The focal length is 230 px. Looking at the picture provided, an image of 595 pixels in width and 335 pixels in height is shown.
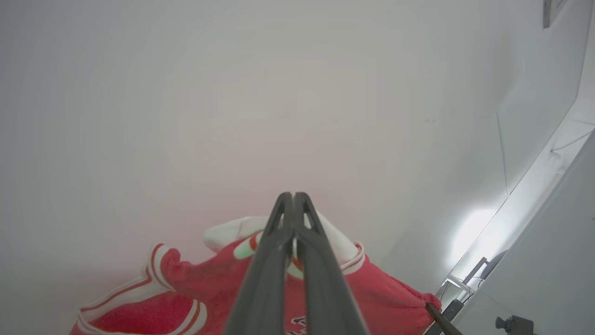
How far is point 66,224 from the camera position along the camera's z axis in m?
0.227
